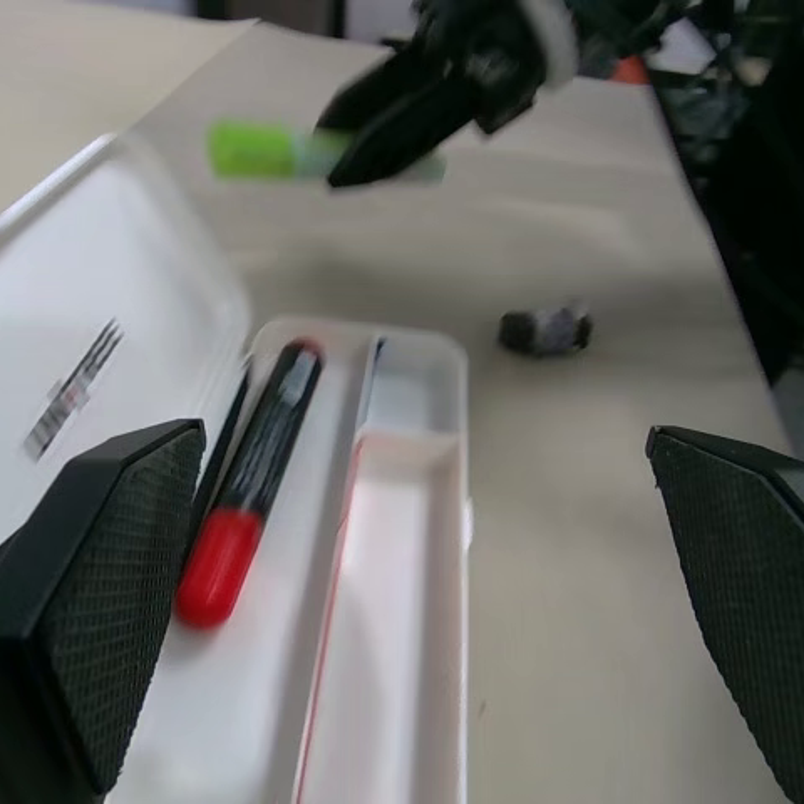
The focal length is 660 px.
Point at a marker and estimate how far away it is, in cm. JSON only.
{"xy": [230, 535], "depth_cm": 19.5}
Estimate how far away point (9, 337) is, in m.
0.17
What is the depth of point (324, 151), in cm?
27.8
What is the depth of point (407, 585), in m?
0.21
